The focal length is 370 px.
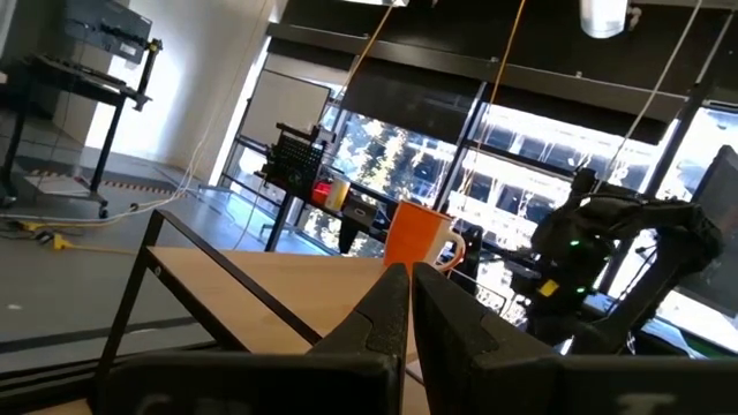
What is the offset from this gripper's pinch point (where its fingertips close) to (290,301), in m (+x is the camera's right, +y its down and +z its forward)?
(-0.079, 0.057, 0.204)

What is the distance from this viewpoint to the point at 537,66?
287.1 centimetres

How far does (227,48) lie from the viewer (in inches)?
154.37

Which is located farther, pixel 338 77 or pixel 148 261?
pixel 338 77

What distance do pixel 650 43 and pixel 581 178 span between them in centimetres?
209.7

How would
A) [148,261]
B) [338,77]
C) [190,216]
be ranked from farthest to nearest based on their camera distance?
[338,77] > [190,216] > [148,261]

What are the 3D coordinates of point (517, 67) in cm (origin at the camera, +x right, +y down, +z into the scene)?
(115.1, -114.4, 294.9)

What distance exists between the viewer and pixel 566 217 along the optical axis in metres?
0.53

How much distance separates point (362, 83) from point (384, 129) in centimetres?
54.9

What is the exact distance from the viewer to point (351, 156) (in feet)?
12.03

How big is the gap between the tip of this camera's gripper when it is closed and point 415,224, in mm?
454

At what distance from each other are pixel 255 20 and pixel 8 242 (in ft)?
10.26

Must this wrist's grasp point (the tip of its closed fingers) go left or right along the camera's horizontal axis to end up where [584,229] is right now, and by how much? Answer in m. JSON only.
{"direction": "right", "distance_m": 0.280}

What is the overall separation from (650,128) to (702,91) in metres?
0.34

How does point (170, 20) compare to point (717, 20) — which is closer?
point (717, 20)

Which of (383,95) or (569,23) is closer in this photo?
(569,23)

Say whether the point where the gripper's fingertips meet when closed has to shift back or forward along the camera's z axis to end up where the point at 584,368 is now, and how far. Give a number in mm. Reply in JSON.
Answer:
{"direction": "back", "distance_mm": 75}

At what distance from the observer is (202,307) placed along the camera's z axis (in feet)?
0.84

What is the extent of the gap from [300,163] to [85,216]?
1.51 m

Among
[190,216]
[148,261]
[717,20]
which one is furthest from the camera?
[190,216]

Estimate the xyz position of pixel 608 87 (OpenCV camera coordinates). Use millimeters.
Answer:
(1700, -896, 2663)

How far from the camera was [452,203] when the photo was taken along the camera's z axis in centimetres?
324.1

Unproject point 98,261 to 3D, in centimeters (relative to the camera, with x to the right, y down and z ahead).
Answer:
(-150.6, 27.4, 203.2)

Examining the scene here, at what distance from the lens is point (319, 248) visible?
3.49 metres

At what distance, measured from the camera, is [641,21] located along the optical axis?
257.3 cm

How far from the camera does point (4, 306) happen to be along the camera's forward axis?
1.44 meters

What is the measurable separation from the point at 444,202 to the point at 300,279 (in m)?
2.98
